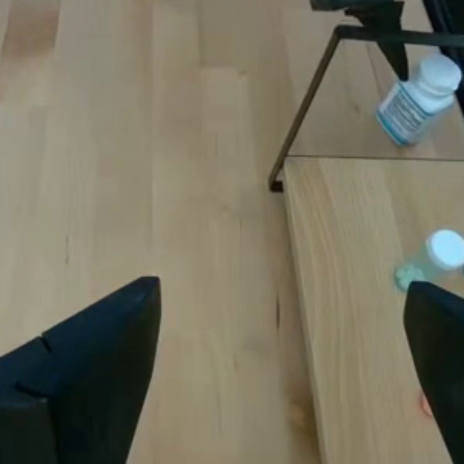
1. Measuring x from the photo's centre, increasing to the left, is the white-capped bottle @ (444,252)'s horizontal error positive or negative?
negative
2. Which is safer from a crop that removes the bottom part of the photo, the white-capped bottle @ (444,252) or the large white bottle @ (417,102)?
the large white bottle
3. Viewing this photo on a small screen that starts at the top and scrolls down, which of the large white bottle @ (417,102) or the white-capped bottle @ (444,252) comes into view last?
the white-capped bottle
